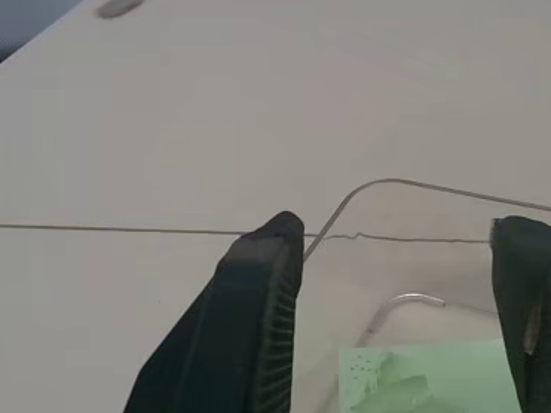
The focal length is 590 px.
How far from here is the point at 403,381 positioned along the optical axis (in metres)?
0.19

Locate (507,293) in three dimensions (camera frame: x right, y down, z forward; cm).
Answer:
(3.4, 1.3, 8.3)

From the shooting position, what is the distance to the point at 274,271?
0.08m

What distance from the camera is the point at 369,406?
18.7cm

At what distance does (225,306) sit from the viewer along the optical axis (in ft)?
0.23

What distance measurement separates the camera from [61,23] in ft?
2.13

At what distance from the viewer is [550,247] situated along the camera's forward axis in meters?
0.07

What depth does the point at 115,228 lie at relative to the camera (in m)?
0.32

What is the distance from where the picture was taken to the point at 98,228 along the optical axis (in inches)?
12.91

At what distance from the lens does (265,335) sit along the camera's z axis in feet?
0.22
